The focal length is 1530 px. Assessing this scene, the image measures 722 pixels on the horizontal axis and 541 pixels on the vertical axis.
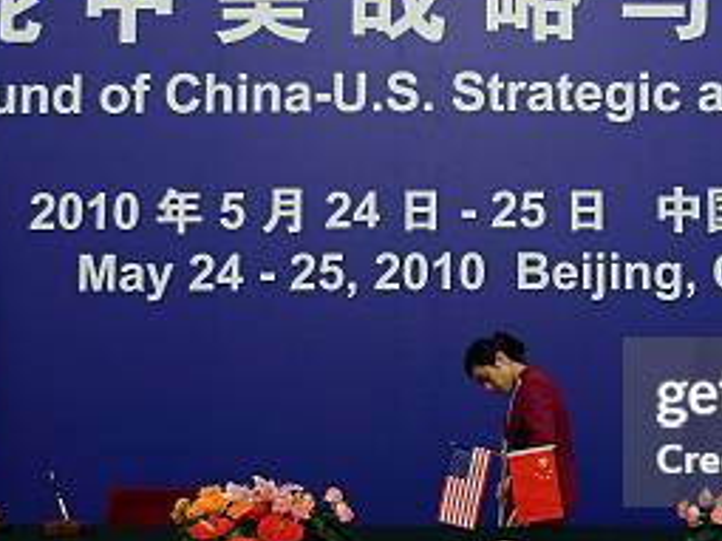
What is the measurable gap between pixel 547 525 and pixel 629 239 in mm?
2306

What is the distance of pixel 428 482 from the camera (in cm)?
575

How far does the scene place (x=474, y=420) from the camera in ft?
18.9

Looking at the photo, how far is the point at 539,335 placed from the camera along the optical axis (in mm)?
5720

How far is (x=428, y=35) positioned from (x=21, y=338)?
6.33 ft

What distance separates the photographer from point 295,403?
5.82 meters

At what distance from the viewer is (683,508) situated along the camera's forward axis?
3.13 m

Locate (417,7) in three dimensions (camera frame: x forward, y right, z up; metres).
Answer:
(5.82, 0.22, 1.01)

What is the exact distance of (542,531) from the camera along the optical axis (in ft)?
11.6

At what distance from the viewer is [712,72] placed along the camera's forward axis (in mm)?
5730

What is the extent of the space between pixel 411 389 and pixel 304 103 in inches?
45.8

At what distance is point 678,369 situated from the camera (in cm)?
565

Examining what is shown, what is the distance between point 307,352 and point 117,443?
79 cm

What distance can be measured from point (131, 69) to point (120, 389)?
1220 mm

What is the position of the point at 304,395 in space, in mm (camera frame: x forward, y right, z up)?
(5817, -212, -471)

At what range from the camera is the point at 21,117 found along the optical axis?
5929 mm

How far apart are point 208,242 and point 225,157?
1.08ft

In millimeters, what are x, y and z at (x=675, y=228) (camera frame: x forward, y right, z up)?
(5699, 1185, 159)
